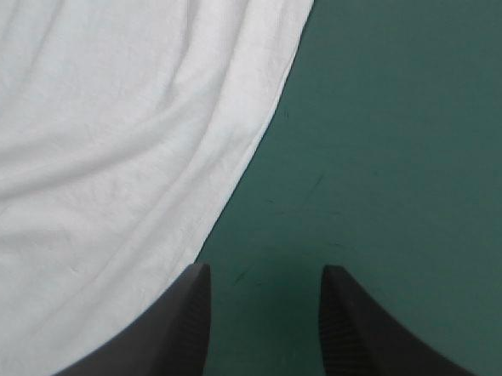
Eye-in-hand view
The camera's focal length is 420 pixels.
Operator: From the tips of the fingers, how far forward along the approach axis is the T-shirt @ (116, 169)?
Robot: 175 mm.
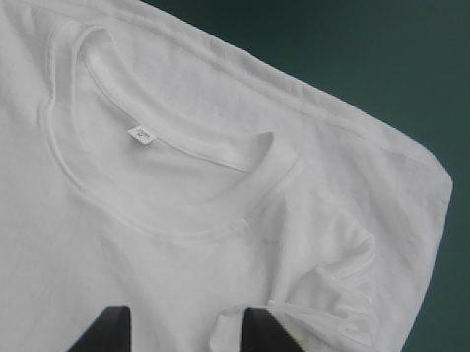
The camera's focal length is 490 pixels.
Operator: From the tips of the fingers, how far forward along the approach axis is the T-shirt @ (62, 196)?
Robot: 204 mm.
